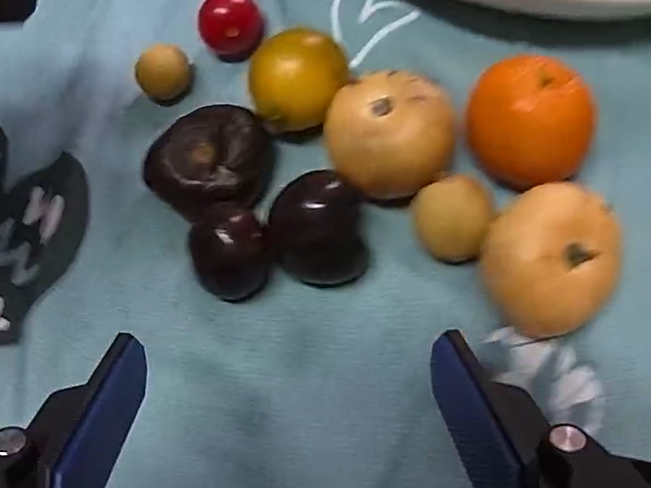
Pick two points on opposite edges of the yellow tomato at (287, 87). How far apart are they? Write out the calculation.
Actual span: about 3.9 cm
Edge pixels: (266, 122), (322, 32)
Span in pixels = sqrt((322 - 266)^2 + (122 - 32)^2) = 106 px
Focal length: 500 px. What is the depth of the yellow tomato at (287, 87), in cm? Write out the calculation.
Depth = focal length * actual span / span in pixels = 500 * 3.9 / 106 = 18.4 cm
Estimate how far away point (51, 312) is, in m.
0.178
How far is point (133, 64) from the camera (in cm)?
23.3
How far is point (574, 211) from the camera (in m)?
0.123
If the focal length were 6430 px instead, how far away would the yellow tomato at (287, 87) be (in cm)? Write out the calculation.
Depth = focal length * actual span / span in pixels = 6430 * 3.9 / 106 = 236.6 cm
